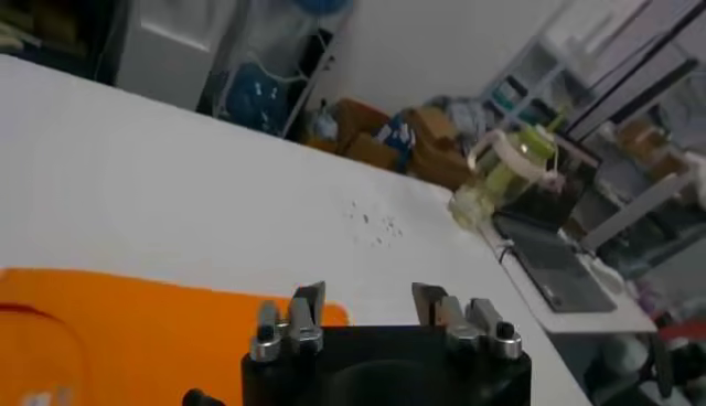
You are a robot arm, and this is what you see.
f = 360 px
1. How far is the green bottle at <502, 171> from where the picture was taken? Answer in a sentence.
I'd say 683 mm.
2. From where this photo was taken, how far away is the point at <446, 123>? Answer in a sentence.
That's 2325 mm.
3. what is the distance from camera to the point at <384, 52> minus the distance to the point at <57, 17>
Tell me briefly.
About 651 mm further away.
4. Straight-line distance, the point at <526, 40> to the green bottle at <502, 171>? Tell me briefly.
Roughly 2064 mm.
5. Find the distance between the point at <33, 201> and the point at <384, 52>. Tell me briefly.
Roughly 1992 mm.
